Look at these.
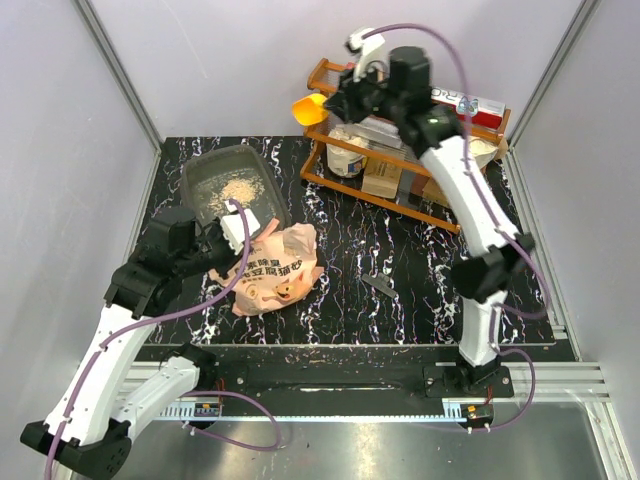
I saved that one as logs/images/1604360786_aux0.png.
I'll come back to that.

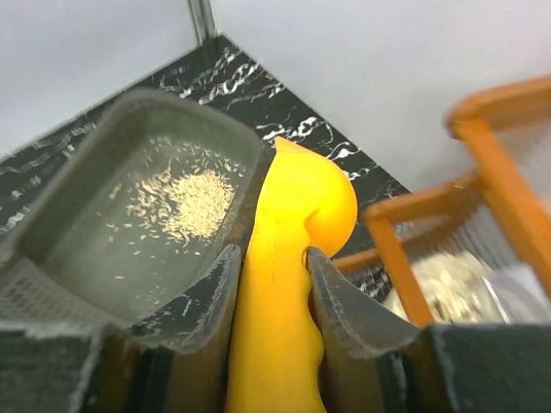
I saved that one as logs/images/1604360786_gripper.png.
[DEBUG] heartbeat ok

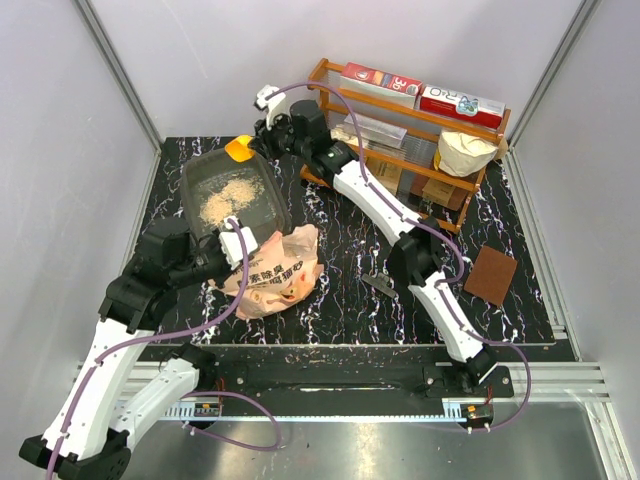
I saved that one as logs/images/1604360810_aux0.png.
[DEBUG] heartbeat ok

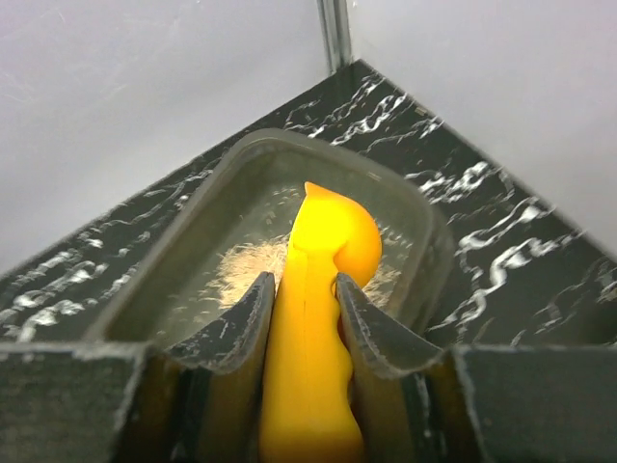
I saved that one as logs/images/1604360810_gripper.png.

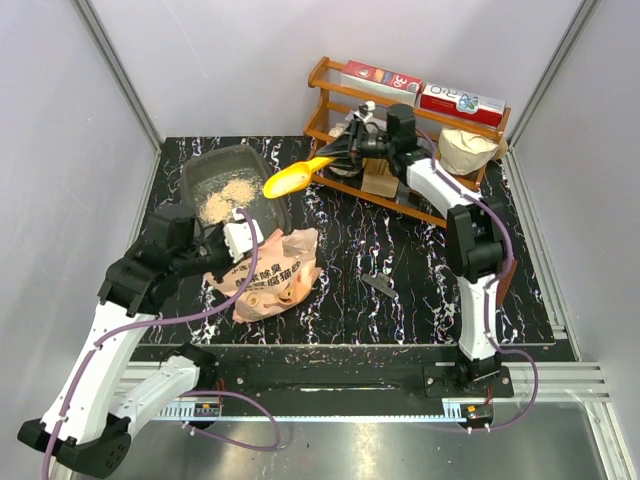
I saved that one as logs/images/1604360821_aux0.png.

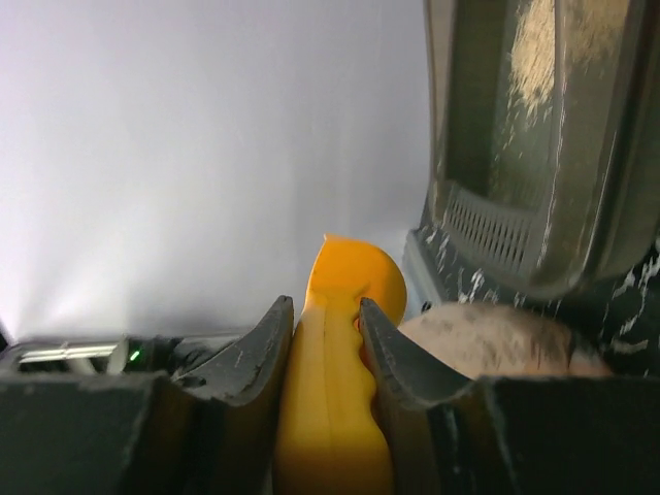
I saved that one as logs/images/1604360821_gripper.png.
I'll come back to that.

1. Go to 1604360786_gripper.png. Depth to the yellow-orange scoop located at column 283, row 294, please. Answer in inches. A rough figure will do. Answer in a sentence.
Along the camera's viewing axis, the yellow-orange scoop located at column 283, row 294 is 4 inches out.
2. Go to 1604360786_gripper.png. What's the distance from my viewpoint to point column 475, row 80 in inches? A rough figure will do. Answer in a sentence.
In camera coordinates, point column 475, row 80 has a depth of 15 inches.
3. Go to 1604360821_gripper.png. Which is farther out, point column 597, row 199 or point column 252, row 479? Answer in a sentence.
Comparing point column 597, row 199 with point column 252, row 479, the object at greater depth is point column 597, row 199.
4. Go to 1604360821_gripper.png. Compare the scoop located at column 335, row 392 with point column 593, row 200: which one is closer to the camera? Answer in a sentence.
Checking the scoop located at column 335, row 392 against point column 593, row 200, the one with less depth is the scoop located at column 335, row 392.
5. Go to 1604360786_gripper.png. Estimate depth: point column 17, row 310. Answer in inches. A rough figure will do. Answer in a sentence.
Along the camera's viewing axis, point column 17, row 310 is 17 inches out.
